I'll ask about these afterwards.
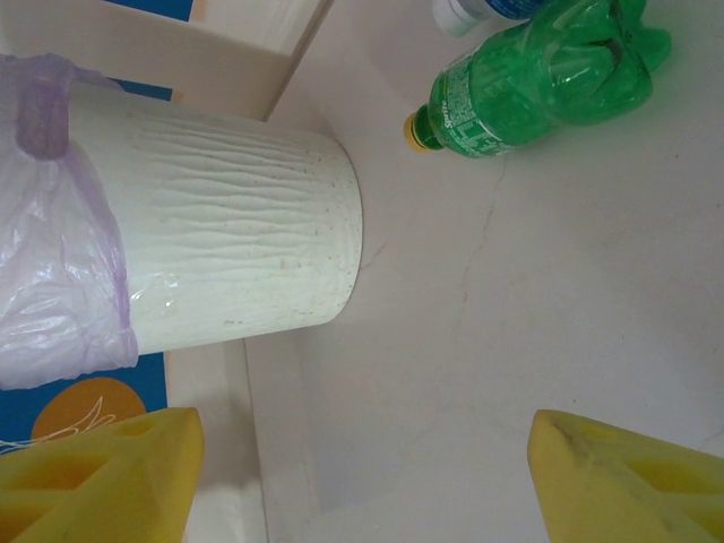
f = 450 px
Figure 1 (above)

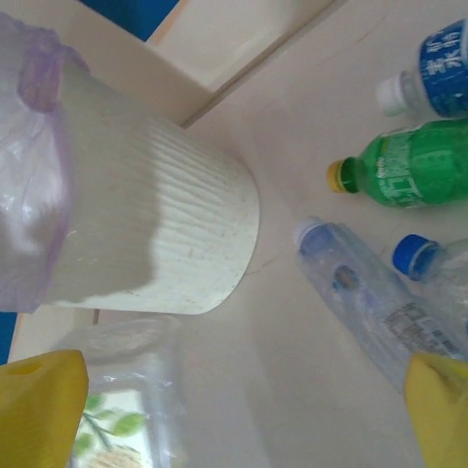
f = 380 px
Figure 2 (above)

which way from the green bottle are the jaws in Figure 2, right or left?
Left.
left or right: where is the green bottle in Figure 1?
Right.
